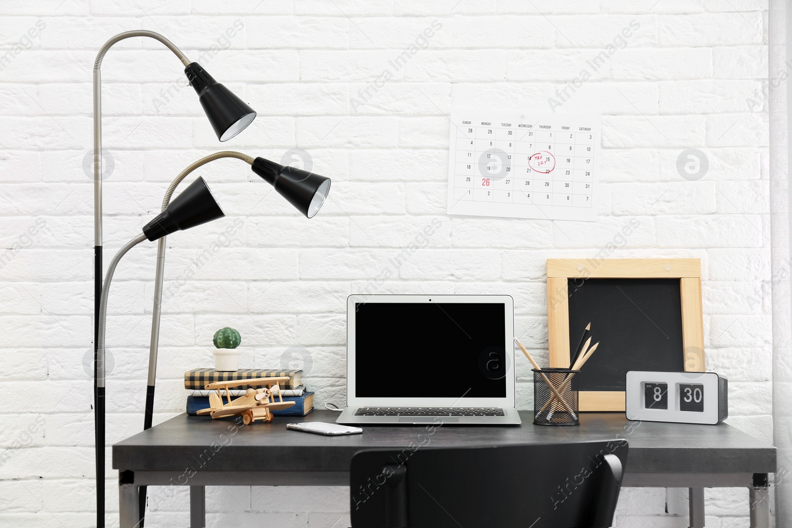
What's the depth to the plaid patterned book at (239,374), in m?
1.56 m
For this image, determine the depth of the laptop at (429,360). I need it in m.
1.59 m
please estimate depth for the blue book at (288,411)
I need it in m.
1.57 m
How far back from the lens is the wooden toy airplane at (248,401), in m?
1.51 m
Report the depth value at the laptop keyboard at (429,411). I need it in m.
1.56 m
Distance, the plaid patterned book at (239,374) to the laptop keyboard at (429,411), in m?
0.37 m
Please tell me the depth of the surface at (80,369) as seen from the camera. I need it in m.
1.71 m
